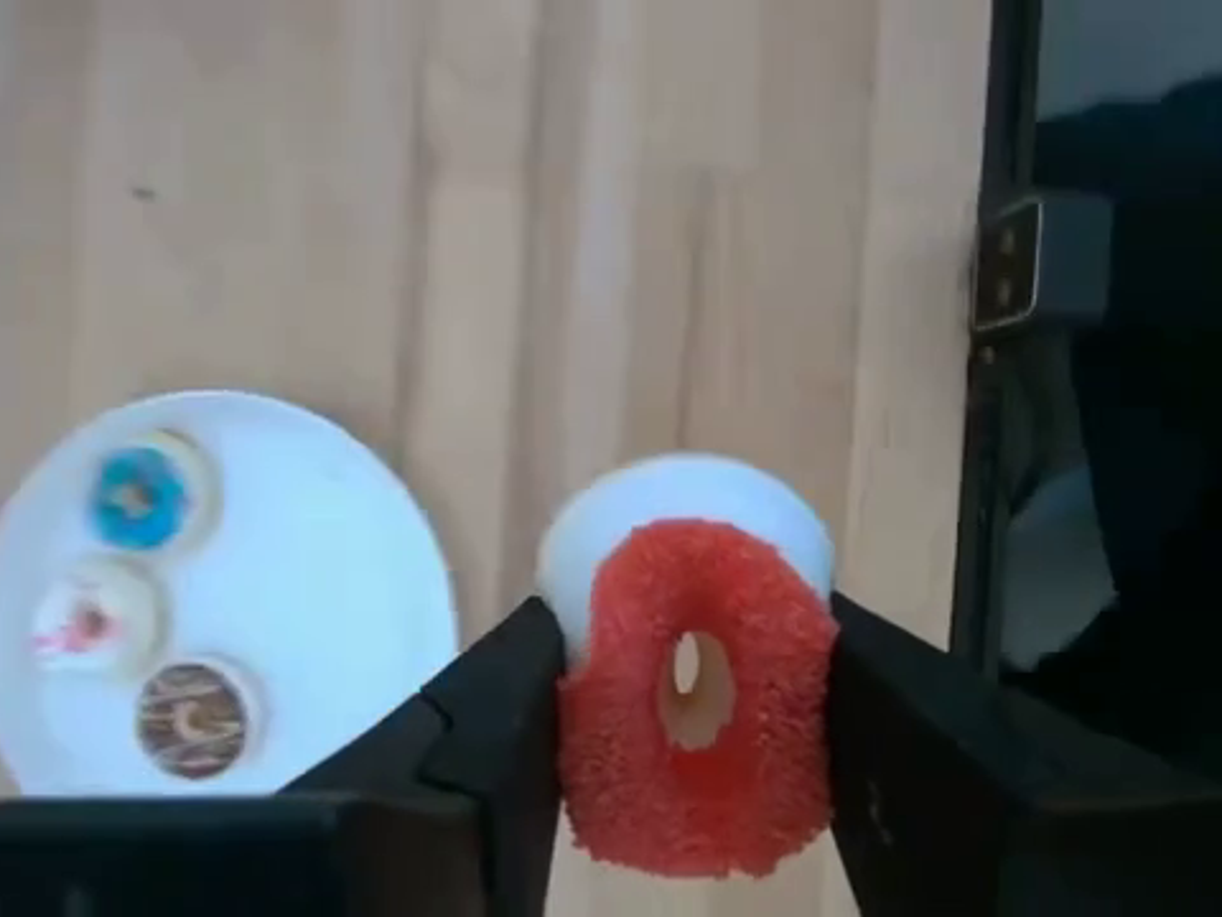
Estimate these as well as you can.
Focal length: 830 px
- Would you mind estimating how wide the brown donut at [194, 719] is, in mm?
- 43 millimetres
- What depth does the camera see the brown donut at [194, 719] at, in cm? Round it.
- 33 centimetres
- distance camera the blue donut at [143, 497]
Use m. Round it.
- 0.34 metres
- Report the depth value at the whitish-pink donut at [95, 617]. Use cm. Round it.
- 34 centimetres
